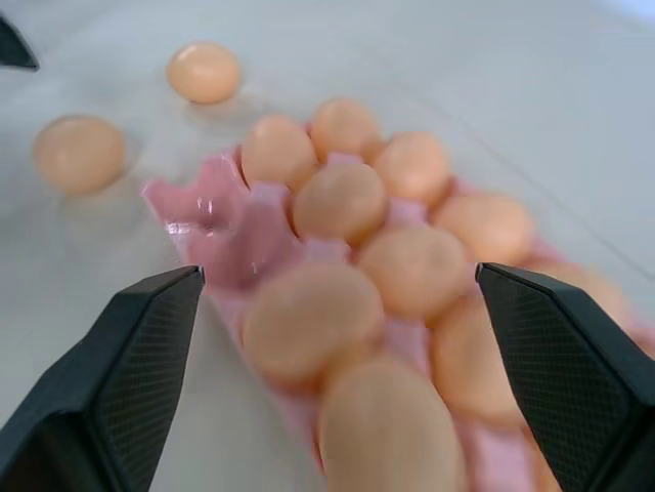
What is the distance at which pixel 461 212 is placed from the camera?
0.172m

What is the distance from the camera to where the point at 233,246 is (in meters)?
0.180

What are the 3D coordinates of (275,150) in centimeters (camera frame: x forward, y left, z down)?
(20.1, 2.3, -4.7)

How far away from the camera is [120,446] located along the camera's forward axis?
61mm

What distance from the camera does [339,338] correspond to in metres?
0.129

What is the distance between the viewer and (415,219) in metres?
0.177

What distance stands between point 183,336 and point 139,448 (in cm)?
2.8

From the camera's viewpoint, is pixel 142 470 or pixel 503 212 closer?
pixel 142 470

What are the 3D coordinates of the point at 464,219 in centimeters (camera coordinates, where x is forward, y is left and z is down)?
(16.9, -5.9, -1.1)

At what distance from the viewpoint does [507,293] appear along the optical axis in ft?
0.297

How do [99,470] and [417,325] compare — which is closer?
[99,470]

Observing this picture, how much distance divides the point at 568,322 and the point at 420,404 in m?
0.057

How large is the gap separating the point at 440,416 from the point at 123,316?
88mm

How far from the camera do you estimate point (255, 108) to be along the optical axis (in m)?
0.302

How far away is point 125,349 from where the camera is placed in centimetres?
6.2

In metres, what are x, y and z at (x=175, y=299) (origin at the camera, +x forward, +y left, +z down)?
(0.084, 0.031, 0.011)

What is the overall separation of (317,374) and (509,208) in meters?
0.108

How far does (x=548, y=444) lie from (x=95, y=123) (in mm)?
237

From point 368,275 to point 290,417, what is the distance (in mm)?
57

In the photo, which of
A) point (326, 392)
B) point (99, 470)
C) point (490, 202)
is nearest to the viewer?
point (99, 470)

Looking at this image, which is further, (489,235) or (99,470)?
(489,235)

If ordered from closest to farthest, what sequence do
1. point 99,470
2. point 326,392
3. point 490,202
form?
point 99,470 → point 326,392 → point 490,202

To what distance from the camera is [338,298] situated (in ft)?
0.434
